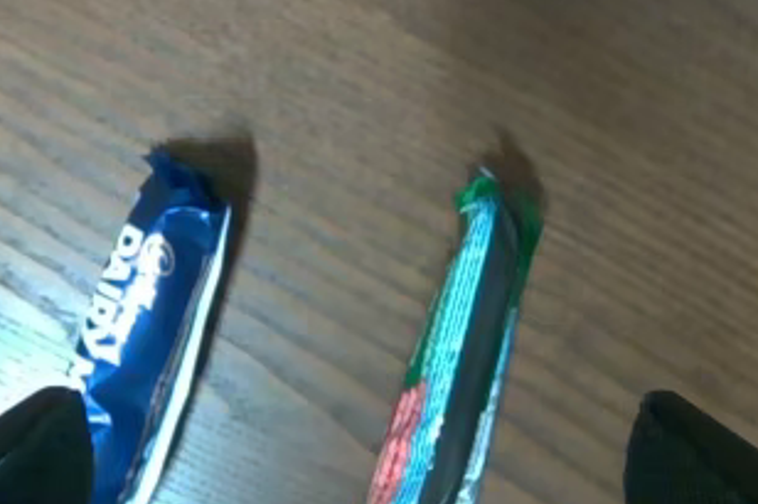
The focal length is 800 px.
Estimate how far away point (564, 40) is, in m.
0.28
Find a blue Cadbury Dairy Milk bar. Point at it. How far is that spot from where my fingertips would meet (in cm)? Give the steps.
Where the fingertips would meet: at (344, 432), depth: about 9.5 cm
Blue Cadbury Dairy Milk bar: at (146, 315), depth: about 24.0 cm
Forward = object depth - fingertip depth = 24.0 - 9.5 = 14.5 cm
Right of the fingertips: about -6.1 cm
Down from the fingertips: about 1.6 cm
Distance = sqrt(forward^2 + right^2 + down^2) = sqrt(14.5^2 + (-6.1)^2 + 1.6^2) = 15.8 cm
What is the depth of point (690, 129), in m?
0.28
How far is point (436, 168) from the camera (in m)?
0.27
